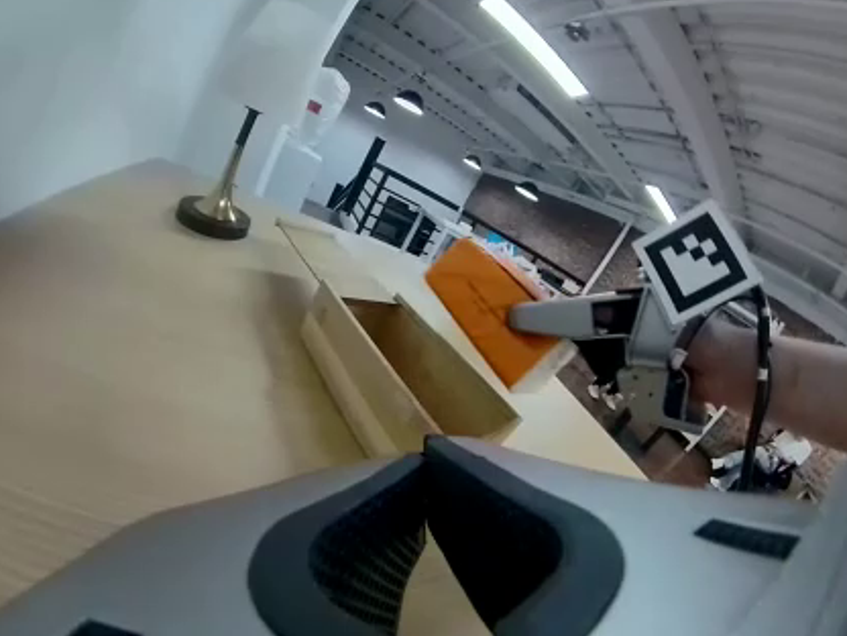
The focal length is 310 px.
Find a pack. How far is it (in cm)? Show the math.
Pixel: (487, 306)
Endpoints: (468, 336), (537, 285)
Apparent span = sqrt((537 - 468)^2 + (336 - 285)^2) = 86 px
Actual span: about 8.2 cm
Distance from the camera = focal length * actual span / apparent span = 310 * 8.2 / 86 = 29.6 cm
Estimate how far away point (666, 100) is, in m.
1.971
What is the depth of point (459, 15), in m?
2.399
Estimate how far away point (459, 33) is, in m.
2.876
